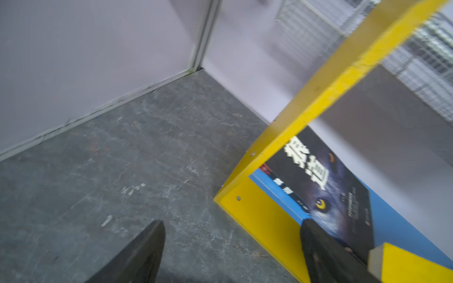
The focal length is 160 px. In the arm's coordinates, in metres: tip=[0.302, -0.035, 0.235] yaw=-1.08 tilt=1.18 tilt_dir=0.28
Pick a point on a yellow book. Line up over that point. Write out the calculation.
Yellow book: at (395, 265)
Going straight down, the gripper lands at: (162, 258)
Gap right in the picture: about 0.171 m
Gap up in the picture: about -0.015 m
Picture right, in the arm's axes = (cos(yaw), sin(yaw)) = (cos(-1.08), sin(-1.08)) = (0.471, -0.882)
Picture up, in the arm's axes = (-sin(yaw), cos(yaw)) = (0.882, 0.471)
Move = gap right * picture right + gap up * picture up = 0.171 * (0.471, -0.882) + (-0.015) * (0.882, 0.471) = (0.067, -0.158) m
Target = tip + move = (0.302, -0.035) + (0.067, -0.158) = (0.369, -0.193) m
Distance to move = sqrt(0.067^2 + (-0.158)^2) = 0.172 m
Already lined up (within 0.02 m)? 0.172 >= 0.02, so no
